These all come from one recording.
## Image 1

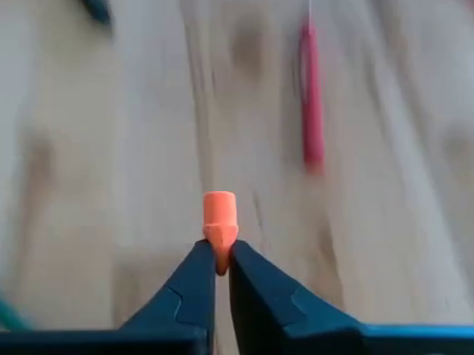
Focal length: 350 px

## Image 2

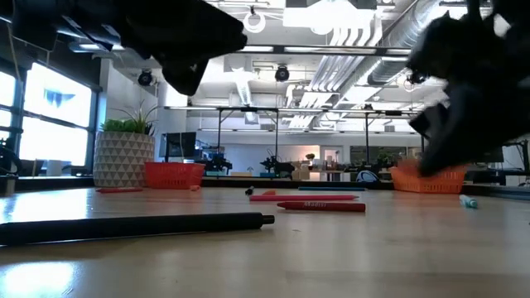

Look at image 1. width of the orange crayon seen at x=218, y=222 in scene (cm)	1.0
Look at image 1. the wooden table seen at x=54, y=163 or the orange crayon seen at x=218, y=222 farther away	wooden table
